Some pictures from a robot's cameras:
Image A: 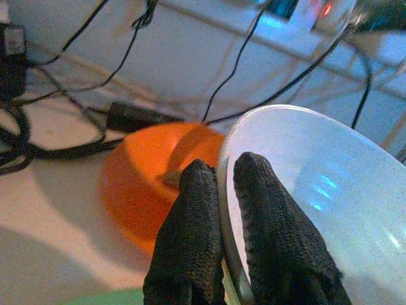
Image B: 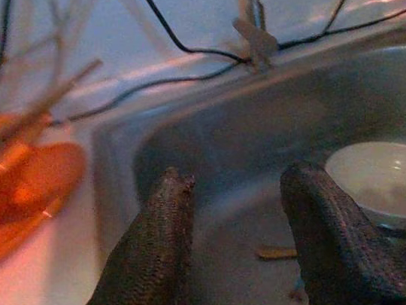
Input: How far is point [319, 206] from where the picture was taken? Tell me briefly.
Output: About 73mm.
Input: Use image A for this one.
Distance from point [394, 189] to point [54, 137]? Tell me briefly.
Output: 372mm
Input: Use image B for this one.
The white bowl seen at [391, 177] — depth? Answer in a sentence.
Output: The camera is 434mm from the white bowl seen at [391, 177].
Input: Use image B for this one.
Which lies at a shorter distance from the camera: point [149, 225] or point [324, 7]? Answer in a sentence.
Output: Point [149, 225] is nearer the lens.
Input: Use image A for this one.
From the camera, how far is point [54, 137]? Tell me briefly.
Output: Roughly 343mm.
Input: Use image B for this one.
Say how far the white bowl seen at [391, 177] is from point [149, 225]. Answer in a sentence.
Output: I get 464mm.
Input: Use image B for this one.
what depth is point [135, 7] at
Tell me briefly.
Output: Roughly 406mm.
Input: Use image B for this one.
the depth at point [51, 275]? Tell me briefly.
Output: Roughly 199mm.
